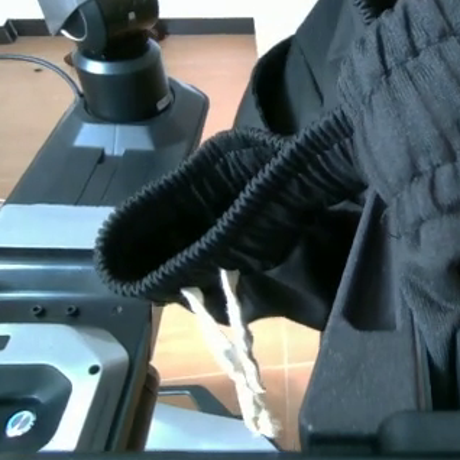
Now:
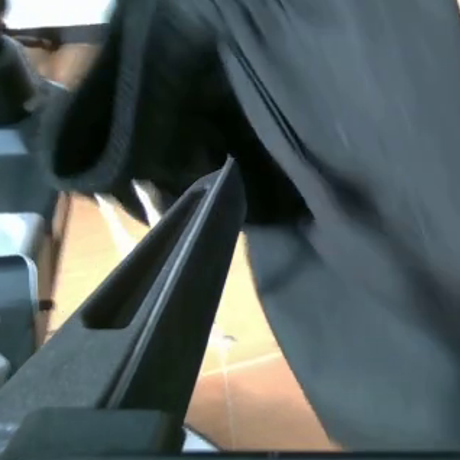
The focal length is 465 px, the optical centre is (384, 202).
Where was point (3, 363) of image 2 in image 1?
[124, 355]
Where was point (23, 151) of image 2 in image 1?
[151, 147]
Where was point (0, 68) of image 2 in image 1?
[141, 69]
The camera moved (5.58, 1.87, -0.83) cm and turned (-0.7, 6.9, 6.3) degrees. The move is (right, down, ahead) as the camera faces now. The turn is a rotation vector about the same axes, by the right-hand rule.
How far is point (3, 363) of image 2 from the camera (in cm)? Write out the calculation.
Match in image 1: (124, 355)
Lens distortion: too large to triangulate
Estimated depth ≈ 34.5 cm
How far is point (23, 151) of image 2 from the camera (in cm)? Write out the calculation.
Match in image 1: (151, 147)
Lens distortion: too large to triangulate
Estimated depth ≈ 45.4 cm
